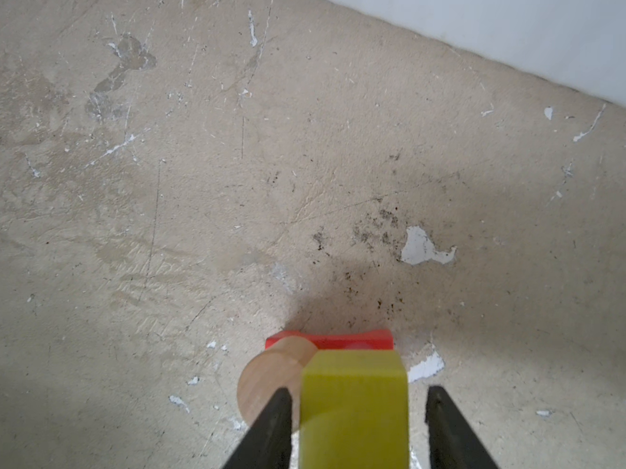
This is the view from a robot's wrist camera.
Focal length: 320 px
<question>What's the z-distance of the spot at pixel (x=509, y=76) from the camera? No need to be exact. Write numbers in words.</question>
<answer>One hundred eighty-one millimetres.</answer>
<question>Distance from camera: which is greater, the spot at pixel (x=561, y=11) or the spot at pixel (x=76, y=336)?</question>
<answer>The spot at pixel (x=76, y=336).</answer>
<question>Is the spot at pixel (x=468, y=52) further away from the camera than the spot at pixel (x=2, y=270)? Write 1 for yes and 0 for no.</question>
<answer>0</answer>
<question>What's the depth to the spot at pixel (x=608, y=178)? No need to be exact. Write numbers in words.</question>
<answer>One hundred sixty-two millimetres.</answer>
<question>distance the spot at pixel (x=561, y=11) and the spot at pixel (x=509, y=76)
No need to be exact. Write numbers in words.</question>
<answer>Fifty-four millimetres.</answer>
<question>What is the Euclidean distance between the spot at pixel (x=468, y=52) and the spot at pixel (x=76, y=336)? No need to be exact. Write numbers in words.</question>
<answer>Two hundred eighty-six millimetres.</answer>
